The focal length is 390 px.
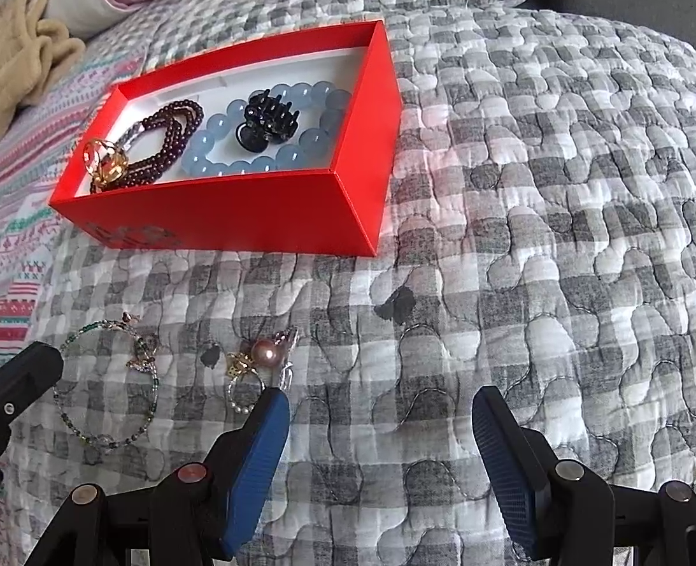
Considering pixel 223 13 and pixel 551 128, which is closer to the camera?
pixel 551 128

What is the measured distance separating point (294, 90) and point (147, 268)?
0.416 feet

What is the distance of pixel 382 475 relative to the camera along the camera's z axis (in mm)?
127

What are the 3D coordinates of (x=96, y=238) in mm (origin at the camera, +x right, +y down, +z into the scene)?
(-159, -29, 208)

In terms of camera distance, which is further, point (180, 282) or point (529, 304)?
point (180, 282)

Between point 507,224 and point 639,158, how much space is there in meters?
0.084

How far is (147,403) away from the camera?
0.167 m

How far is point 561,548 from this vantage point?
4.8 centimetres

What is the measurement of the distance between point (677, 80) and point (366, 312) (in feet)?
0.823

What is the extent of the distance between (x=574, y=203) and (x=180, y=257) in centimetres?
19.9

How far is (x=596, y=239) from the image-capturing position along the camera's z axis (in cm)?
14.0

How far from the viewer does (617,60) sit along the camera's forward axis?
17.4 cm

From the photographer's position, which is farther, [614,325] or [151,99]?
[151,99]

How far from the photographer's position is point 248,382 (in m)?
0.157

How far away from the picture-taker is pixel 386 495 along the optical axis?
4.85 inches

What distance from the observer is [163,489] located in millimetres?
68

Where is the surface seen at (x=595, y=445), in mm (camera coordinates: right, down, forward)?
(86, 58, 110)

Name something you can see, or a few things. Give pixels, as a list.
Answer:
- thin green beaded bracelet (108, 387)
- pale blue bead bracelet (300, 145)
